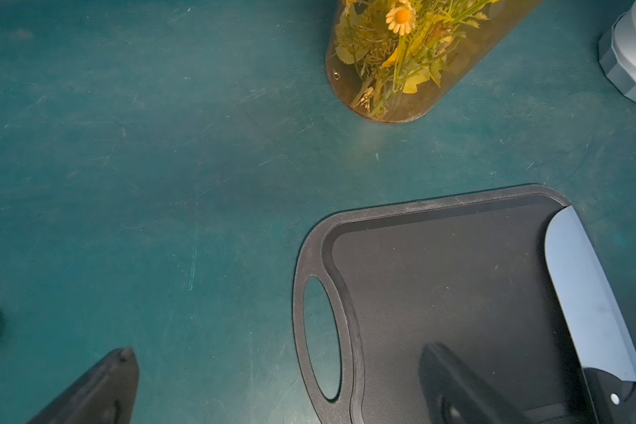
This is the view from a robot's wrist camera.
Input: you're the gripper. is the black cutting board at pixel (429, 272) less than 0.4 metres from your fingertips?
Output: Yes.
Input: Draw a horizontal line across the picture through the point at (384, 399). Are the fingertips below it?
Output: No.
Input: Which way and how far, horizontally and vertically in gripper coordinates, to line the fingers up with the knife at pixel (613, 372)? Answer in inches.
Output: Right: 11.7 inches; down: 6.9 inches.
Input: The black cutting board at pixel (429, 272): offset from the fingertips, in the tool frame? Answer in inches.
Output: Right: 5.7 inches; down: 4.6 inches; forward: 6.0 inches.
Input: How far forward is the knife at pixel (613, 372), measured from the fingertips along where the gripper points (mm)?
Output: About 97 millimetres.
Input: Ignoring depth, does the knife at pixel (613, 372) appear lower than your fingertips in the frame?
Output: Yes.
